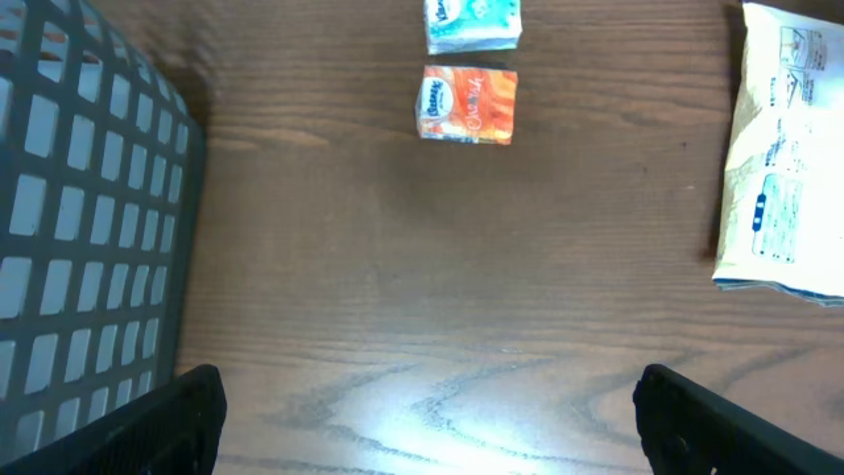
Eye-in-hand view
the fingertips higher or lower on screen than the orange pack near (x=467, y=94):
lower
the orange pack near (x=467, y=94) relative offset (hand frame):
3cm right, then 3cm up, then 27cm forward
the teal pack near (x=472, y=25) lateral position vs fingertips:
4cm right
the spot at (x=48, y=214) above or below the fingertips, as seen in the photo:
above
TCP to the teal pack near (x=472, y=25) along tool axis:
30cm
